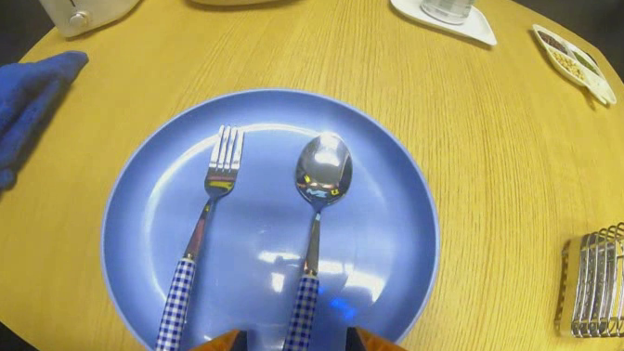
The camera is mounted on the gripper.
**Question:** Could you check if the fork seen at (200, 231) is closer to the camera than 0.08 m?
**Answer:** nope

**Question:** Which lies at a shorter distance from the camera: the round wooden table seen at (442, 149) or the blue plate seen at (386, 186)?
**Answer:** The blue plate is closest.

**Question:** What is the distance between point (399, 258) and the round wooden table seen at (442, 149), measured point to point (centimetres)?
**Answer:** Roughly 11.4 cm in a straight line.

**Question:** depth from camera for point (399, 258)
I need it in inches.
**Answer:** Point (399, 258) sits about 6.8 in away.

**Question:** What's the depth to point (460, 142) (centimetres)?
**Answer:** The camera is 23.5 cm from point (460, 142).

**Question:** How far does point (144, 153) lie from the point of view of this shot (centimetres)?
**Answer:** Somewhere near 18.1 cm.

